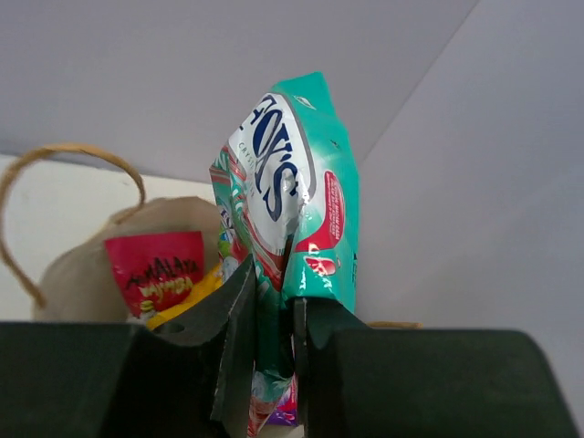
1. Can you tell how far the surface at (94, 241) is from the camera (m)?
I'd say 0.253m.
2. What depth does the camera see the surface at (440, 294) at (m)?
Somewhere near 0.422m.
3. Length of the straight line joining the surface at (407, 200) and the surface at (440, 294) (m)?
That's roughly 0.139m.
